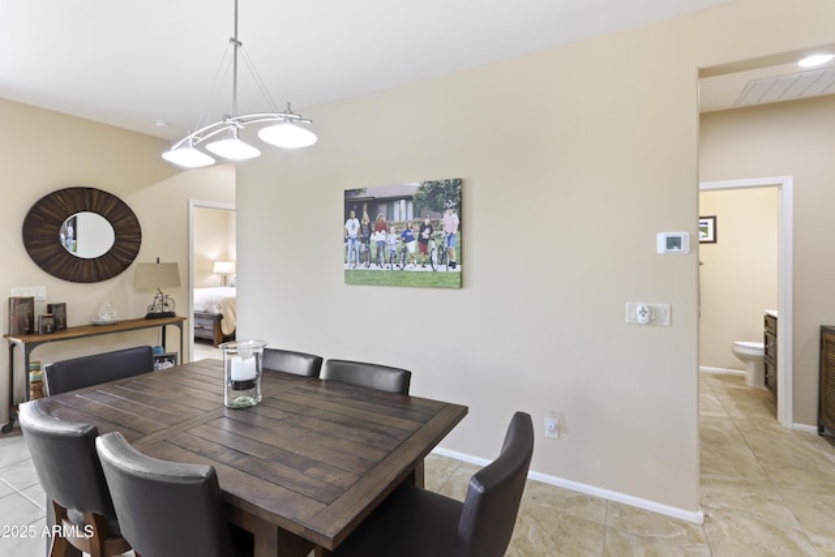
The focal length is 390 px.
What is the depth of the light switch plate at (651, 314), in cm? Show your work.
Edge pixels: (625, 313), (671, 315)
True size ~ 25.4 cm
Apparent size = sqrt((671 - 625)**2 + (315 - 313)**2) = 46 px
Depth = focal length * true size / apparent size = 390 * 25.4 / 46 = 215.3 cm
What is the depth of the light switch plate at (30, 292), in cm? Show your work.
Edge pixels: (10, 293), (46, 293)
True size ~ 31.2 cm
Apparent size = 46 - 10 = 36 px
Depth = focal length * true size / apparent size = 390 * 31.2 / 36 = 338.0 cm
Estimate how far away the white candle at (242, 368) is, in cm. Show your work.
Edge pixels: (230, 368), (257, 368)
True size ~ 11.7 cm
Apparent size = 257 - 230 = 27 px
Depth = focal length * true size / apparent size = 390 * 11.7 / 27 = 169.0 cm
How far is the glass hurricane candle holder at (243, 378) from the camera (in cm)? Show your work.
Edge pixels: (243, 341), (246, 407)
True size ~ 29.3 cm
Apparent size = sqrt((246 - 243)**2 + (407 - 341)**2) = 66 px
Depth = focal length * true size / apparent size = 390 * 29.3 / 66 = 173.1 cm
